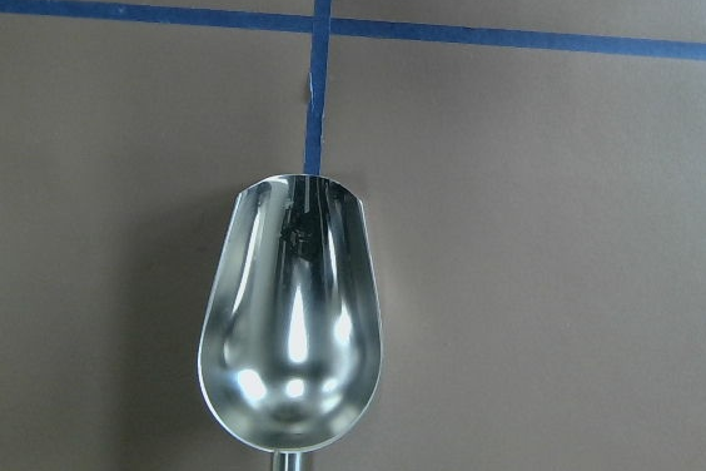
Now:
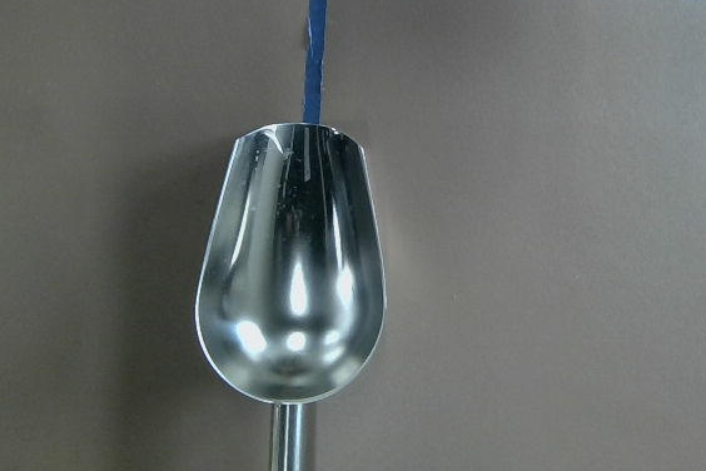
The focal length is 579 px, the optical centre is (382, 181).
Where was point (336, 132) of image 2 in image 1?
[335, 183]
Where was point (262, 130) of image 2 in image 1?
[264, 182]
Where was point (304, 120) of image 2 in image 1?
[305, 172]
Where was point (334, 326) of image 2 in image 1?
[333, 373]
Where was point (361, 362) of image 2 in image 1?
[358, 411]
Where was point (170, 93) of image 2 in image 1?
[175, 144]
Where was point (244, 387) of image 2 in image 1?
[245, 436]
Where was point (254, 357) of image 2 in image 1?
[254, 405]
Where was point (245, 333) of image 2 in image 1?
[246, 381]
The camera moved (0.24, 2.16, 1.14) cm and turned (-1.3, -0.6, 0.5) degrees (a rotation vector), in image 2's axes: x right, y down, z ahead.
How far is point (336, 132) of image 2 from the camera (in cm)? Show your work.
Same point in image 1: (335, 183)
Lens distortion: small
Without the rotation = (335, 183) rotated by (1.3, 0.6, -0.5) degrees = (341, 170)
Parallax in y = 170 - 132 = 38 px
Pixels from centre = 170 - 181 = -11 px
Depth = (focal length * move down - pixels from centre * move ahead) / parallax = (579 * 2.16 - (-11) * 1.14) / 38 = (1250.64 - (-12.54)) / 38 = 1263.18 / 38 = 33.2 cm
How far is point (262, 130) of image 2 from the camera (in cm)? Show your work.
Same point in image 1: (264, 182)
Lens distortion: small
Without the rotation = (264, 182) rotated by (1.3, 0.6, -0.5) degrees = (270, 170)
Parallax in y = 170 - 130 = 40 px
Pixels from centre = 170 - 181 = -11 px
Depth = (focal length * move down - pixels from centre * move ahead) / parallax = (579 * 2.16 - (-11) * 1.14) / 40 = (1250.64 - (-12.54)) / 40 = 1263.18 / 40 = 31.6 cm
